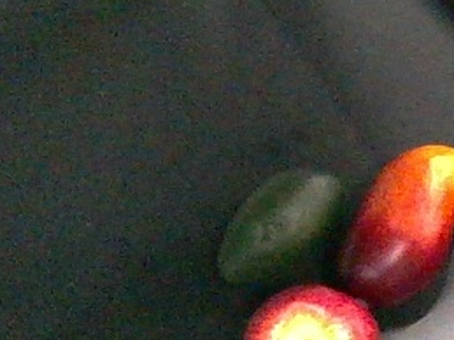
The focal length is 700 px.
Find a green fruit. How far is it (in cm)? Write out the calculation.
Location: (283, 235)
Edges: (271, 287), (291, 171)
Size in pixels = sqrt((291 - 271)^2 + (287 - 171)^2) = 118 px
Actual size ≈ 7.8 cm
Distance from the camera = focal length * actual size / size in pixels = 700 * 7.8 / 118 = 46.3 cm
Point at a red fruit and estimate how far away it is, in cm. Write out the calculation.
Location: (400, 237)
Edges: (363, 201), (450, 245)
Size in pixels = sqrt((450 - 363)^2 + (245 - 201)^2) = 97 px
Actual size ≈ 6.0 cm
Distance from the camera = focal length * actual size / size in pixels = 700 * 6.0 / 97 = 43.3 cm
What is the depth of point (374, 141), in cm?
51.8
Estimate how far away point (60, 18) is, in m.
0.66
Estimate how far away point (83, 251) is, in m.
0.52
